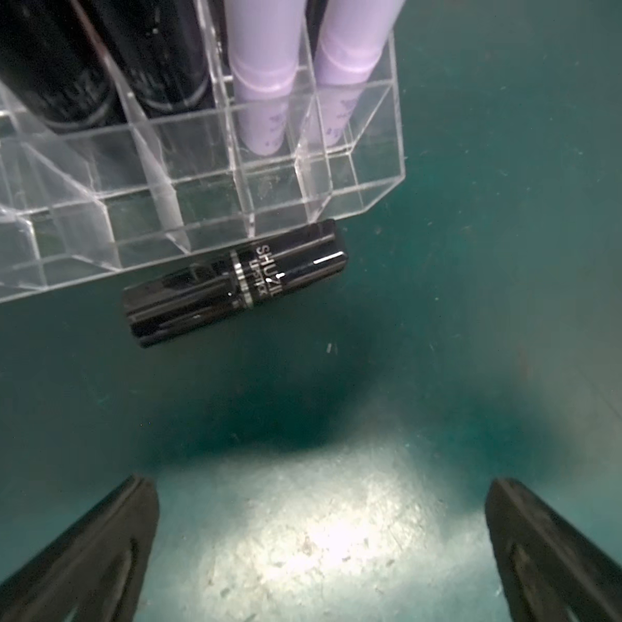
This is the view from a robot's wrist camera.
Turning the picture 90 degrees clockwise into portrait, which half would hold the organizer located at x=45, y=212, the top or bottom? Top
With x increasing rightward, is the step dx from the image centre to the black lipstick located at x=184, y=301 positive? No
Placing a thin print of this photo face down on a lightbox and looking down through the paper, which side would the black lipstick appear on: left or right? Right
